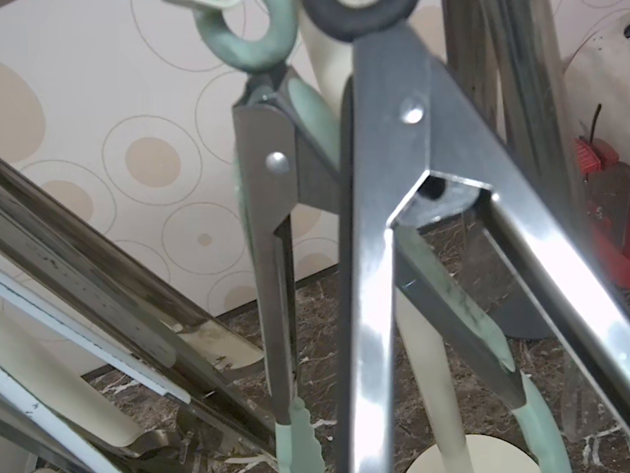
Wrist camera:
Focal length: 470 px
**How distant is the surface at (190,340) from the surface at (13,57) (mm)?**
Approx. 377 mm

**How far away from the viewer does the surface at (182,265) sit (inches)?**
Approx. 26 in

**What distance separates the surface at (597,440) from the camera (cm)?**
Approx. 37 cm

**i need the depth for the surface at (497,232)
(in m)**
Approx. 0.08 m

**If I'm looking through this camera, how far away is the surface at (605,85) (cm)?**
Approx. 42 cm

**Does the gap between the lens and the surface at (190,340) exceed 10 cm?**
Yes

